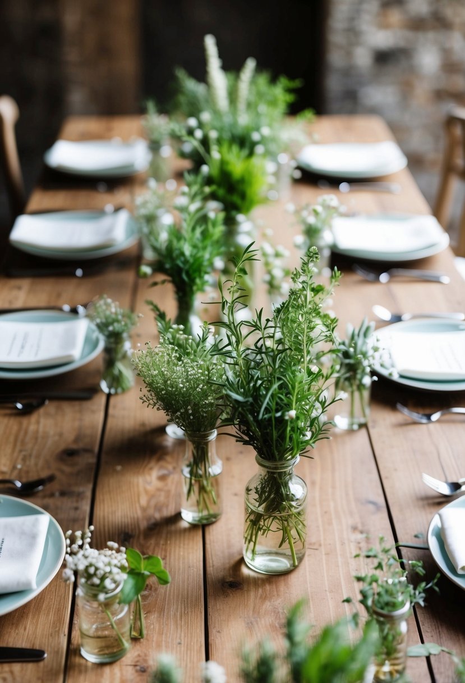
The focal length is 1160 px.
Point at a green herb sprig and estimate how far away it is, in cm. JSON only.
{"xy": [184, 243], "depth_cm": 184.7}
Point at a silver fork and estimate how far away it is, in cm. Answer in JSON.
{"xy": [400, 273], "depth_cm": 220.3}
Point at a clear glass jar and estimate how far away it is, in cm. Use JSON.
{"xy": [275, 518], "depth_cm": 152.6}
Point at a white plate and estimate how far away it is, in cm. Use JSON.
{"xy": [81, 253], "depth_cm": 231.4}
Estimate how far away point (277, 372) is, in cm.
148.0
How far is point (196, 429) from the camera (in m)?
1.565
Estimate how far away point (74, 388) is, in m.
1.899
